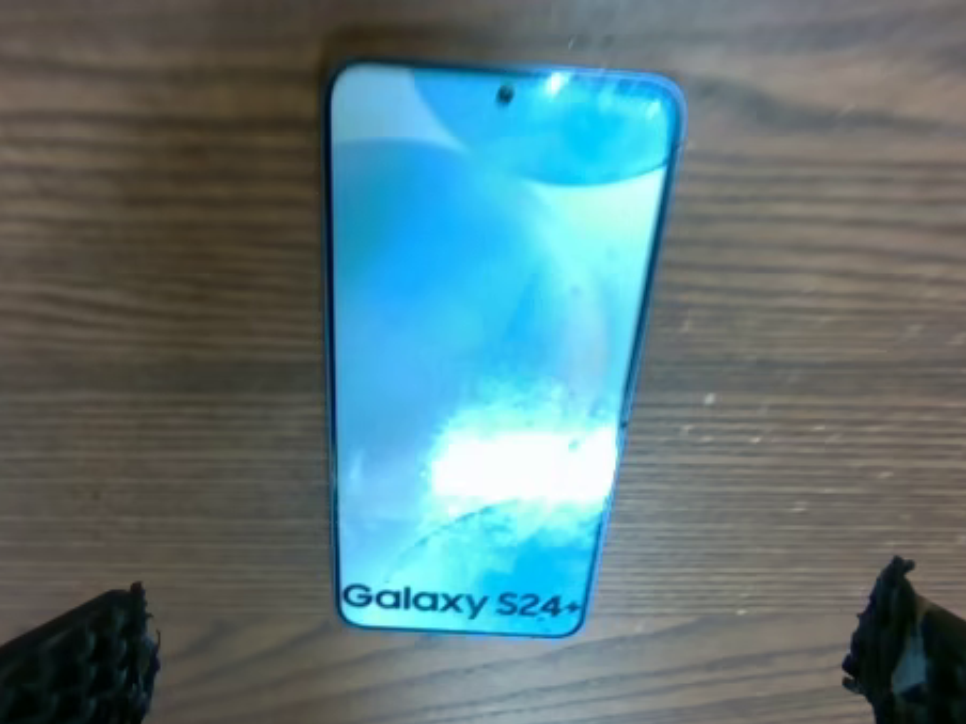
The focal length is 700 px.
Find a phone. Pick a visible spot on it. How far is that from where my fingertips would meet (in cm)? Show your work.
Where the fingertips would meet: pixel (478, 631), depth ≈ 9.5 cm
Phone: pixel (499, 167), depth ≈ 14.7 cm
Ahead = object depth − fingertip depth = 14.7 − 9.5 = 5.2 cm
Right of the fingertips ≈ 0.4 cm
Down from the fingertips ≈ -8.0 cm
Total distance = √(ahead² + right² + down²) = √(5.2² + 0.4² + (-8.0)²) = 9.5 cm
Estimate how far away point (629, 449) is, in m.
0.192
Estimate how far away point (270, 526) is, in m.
0.202
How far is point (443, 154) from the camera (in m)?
0.146
